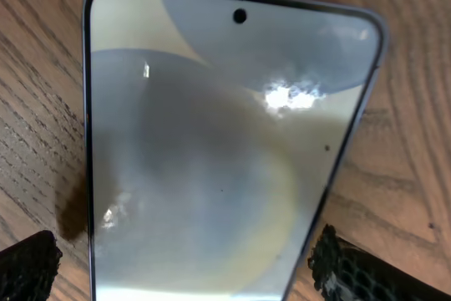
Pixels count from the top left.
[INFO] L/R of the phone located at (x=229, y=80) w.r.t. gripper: right
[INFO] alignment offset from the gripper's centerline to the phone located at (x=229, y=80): right by 12 mm / up by 56 mm
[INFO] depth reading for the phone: 79 mm
